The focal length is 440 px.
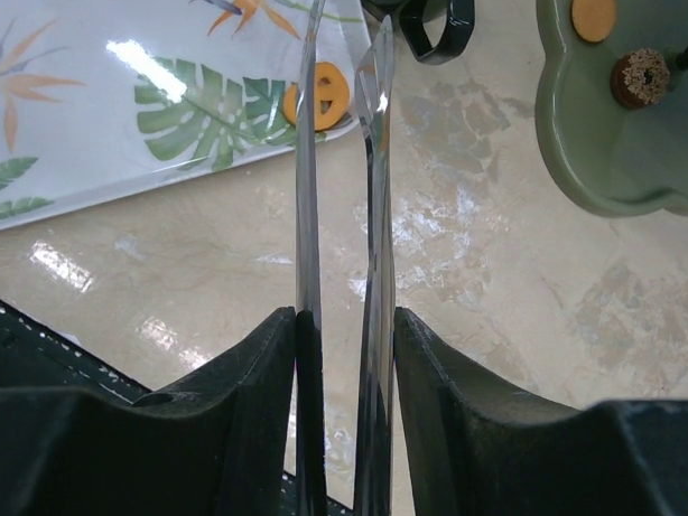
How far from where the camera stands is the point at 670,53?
367 millimetres

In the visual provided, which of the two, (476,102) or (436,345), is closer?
(436,345)

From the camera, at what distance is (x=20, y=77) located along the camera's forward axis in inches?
10.13

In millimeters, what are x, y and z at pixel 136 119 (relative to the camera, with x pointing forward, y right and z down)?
(273, -128, -86)

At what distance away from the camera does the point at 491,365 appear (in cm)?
35.1

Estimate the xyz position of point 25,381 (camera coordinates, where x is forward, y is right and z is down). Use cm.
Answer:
(26.9, -19.6, 7.6)

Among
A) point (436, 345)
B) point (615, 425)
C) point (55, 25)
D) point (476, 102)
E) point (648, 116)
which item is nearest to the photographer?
point (615, 425)

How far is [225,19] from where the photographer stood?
11.07 inches

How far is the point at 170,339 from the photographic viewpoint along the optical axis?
0.957 feet

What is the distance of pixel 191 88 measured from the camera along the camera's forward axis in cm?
28.0

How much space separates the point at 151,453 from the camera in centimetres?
4.7

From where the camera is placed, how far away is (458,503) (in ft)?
0.216

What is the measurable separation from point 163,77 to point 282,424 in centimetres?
24.4

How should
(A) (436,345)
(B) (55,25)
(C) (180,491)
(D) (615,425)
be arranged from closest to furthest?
(D) (615,425)
(C) (180,491)
(A) (436,345)
(B) (55,25)

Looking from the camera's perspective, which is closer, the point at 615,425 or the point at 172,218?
the point at 615,425

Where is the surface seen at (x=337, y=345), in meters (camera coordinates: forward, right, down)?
(0.320, -0.004, 0.063)

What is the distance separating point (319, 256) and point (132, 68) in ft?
0.547

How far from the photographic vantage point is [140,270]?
285 millimetres

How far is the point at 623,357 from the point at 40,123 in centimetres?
47.6

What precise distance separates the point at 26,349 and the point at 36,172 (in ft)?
0.354

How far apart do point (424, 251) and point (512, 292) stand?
8.5cm

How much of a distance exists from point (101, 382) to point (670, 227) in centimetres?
47.3

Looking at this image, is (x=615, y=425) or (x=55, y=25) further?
(x=55, y=25)
